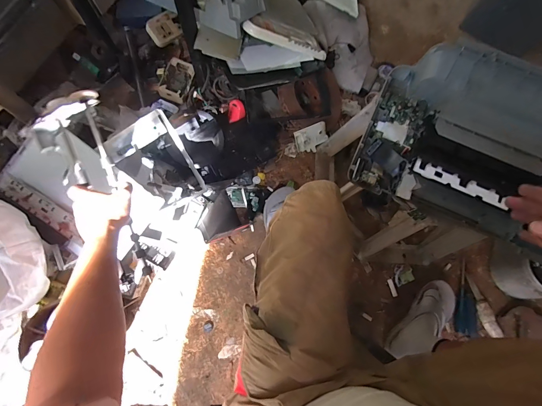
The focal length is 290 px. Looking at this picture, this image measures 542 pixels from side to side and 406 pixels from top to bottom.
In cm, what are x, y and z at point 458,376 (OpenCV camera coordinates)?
(30.9, 28.5, 48.0)

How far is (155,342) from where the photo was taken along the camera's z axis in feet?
2.67

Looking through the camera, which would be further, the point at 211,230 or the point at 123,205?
the point at 211,230

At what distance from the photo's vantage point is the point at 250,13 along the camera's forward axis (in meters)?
0.71

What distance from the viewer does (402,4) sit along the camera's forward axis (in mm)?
1208

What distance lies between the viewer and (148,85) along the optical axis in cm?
99.8

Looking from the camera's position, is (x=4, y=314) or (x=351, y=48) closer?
(x=4, y=314)

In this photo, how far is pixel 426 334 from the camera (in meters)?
0.75

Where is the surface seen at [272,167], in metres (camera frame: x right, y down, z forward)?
(0.005, -0.117, 0.973)

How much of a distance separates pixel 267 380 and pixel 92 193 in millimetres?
380

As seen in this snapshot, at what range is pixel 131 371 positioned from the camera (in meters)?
0.78

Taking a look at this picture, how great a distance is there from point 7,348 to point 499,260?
1.24 m

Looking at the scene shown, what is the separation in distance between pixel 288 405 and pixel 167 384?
0.58 metres

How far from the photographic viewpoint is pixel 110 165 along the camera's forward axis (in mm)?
482

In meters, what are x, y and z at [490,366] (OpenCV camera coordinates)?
(0.353, 0.263, 0.471)

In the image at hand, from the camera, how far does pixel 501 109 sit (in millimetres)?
536

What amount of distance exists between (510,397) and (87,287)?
1.899 feet

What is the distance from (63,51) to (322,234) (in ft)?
3.60

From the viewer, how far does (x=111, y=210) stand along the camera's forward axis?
0.44 m

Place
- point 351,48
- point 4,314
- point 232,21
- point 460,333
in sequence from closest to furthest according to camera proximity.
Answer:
point 4,314 → point 232,21 → point 460,333 → point 351,48

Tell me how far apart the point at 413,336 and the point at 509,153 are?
49.7cm

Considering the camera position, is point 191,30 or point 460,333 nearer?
point 191,30

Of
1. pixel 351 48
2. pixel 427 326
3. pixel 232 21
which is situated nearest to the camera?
pixel 232 21
